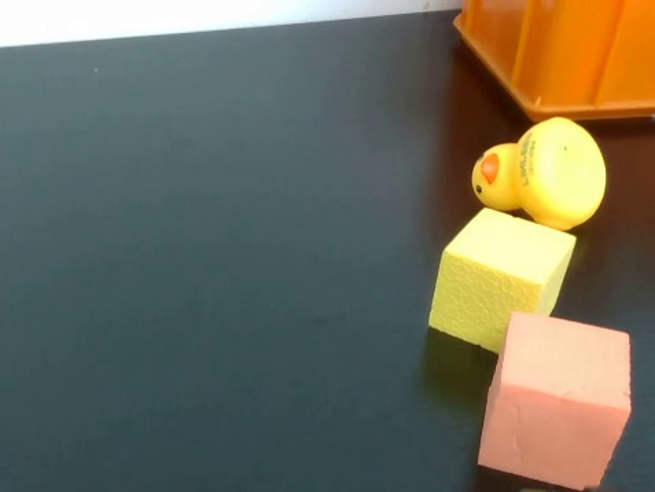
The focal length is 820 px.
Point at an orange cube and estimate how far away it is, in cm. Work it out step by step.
Location: (555, 399)
Edges: (541, 480), (578, 323)
Span in pixels = √((578 − 541)² + (480 − 323)²) = 161 px
Physical span ≈ 4.7 cm
Distance = focal length × physical span / span in pixels = 820 × 4.7 / 161 = 23.9 cm
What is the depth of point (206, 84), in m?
0.46
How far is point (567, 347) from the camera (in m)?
0.24
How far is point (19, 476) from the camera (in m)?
0.25
